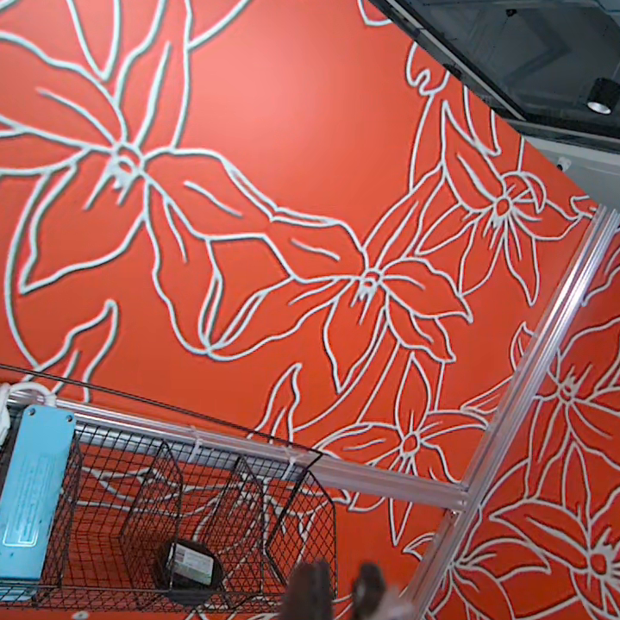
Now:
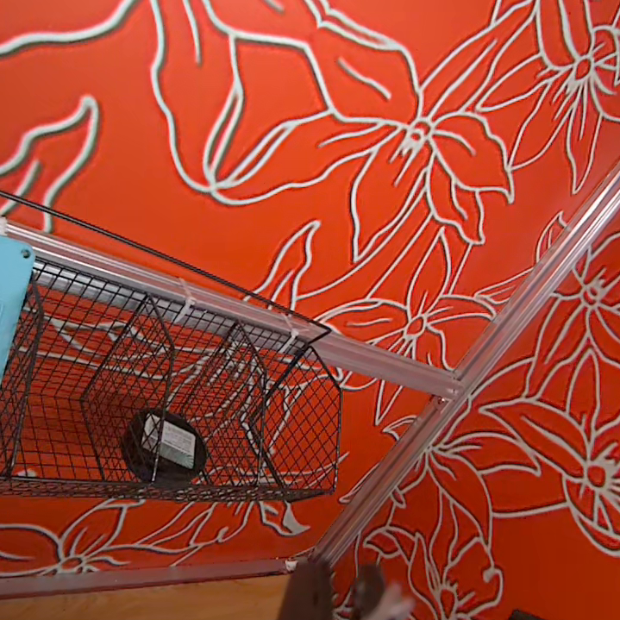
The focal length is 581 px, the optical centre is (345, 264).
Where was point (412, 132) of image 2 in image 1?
[364, 281]
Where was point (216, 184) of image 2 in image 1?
[210, 346]
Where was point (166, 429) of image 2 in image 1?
[187, 554]
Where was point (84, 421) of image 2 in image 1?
[121, 555]
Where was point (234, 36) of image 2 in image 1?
[209, 240]
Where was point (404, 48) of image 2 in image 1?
[342, 222]
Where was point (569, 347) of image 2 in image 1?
[556, 443]
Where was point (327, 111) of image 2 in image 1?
[290, 278]
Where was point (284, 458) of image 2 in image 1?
hidden
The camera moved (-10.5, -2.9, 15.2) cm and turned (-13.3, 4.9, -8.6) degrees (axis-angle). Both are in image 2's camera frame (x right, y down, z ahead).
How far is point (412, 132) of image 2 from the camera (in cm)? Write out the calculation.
Match in image 1: (364, 281)
Lens distortion: small, but non-square pixels can throw off triangulation
Estimated depth ≈ 63.8 cm
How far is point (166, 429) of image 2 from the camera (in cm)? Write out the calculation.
Match in image 1: (187, 554)
Lens distortion: small, but non-square pixels can throw off triangulation
Estimated depth ≈ 57.3 cm
